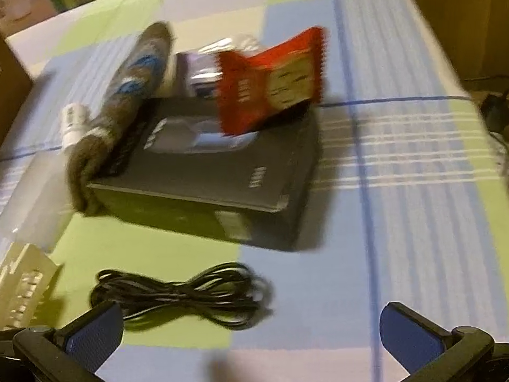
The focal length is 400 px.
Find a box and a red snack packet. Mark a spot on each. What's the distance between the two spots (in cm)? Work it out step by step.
Box: pixel (177, 174), depth ≈ 21.8 cm
Red snack packet: pixel (259, 85), depth ≈ 19.9 cm
Difference across the image ≈ 6.4 cm
Depth difference = 21.8 - 19.9 = 1.9 cm
Distance = √(difference across the image² + depth difference²) = √(6.4² + 1.9²) = 6.7 cm
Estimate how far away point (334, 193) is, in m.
0.239
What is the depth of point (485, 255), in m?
0.191
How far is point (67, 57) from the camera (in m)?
0.436
